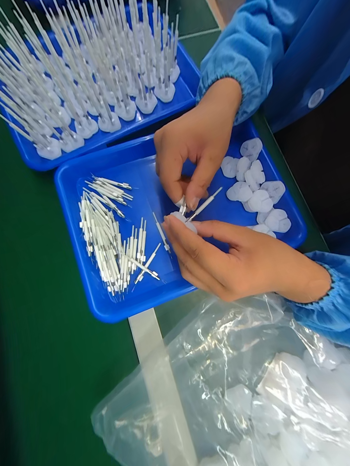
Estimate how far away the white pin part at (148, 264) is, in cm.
24.3
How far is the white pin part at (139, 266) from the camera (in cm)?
23.9
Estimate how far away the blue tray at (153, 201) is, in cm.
26.2
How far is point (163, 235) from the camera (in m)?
0.251
